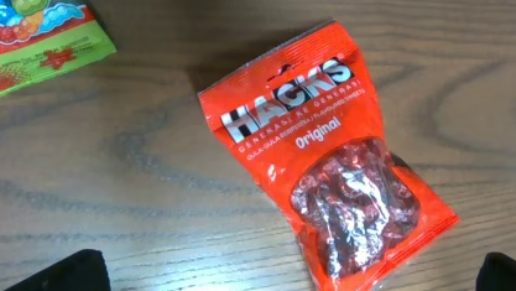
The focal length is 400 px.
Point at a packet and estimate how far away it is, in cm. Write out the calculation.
Pixel: (292, 113)
Edge pixels: (264, 55), (393, 269)
Size in the image = sqrt((393 - 264)^2 + (269 - 55)^2) = 250 px
True size ≈ 15.8 cm
Depth = focal length * true size / size in the image = 400 * 15.8 / 250 = 25.3 cm
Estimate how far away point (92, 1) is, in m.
0.236
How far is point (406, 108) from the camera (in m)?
0.296
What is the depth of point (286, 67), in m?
0.251
